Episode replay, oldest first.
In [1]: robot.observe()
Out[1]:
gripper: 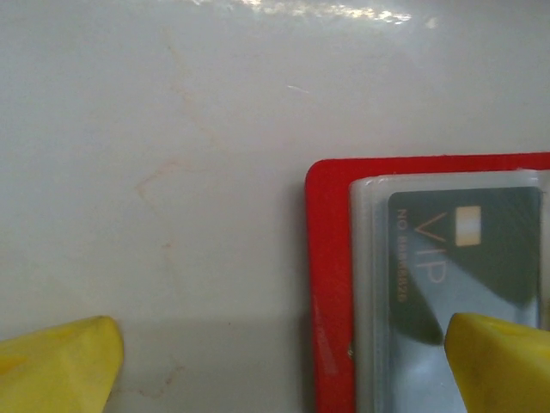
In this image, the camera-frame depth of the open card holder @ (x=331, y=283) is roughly 0.094 m.
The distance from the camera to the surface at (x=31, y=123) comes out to 0.087 m.
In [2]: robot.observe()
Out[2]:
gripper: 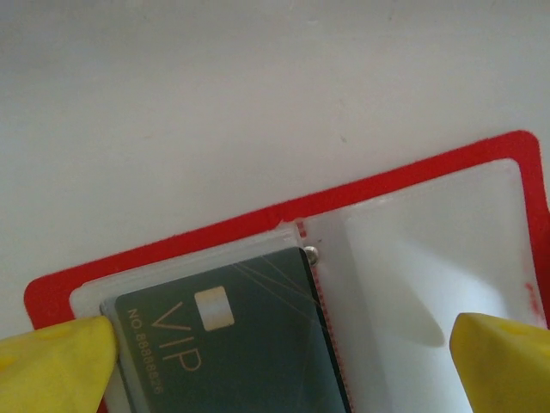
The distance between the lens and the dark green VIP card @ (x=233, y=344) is 0.093 m.
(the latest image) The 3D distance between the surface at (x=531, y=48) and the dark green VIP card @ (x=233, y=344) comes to 0.127 m.
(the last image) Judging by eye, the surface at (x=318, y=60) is 0.097 m from the camera.
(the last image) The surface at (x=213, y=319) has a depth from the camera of 0.093 m.
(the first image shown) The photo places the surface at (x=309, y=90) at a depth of 0.100 m.
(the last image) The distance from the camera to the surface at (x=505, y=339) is 0.073 m.
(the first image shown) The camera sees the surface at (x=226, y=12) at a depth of 0.095 m.
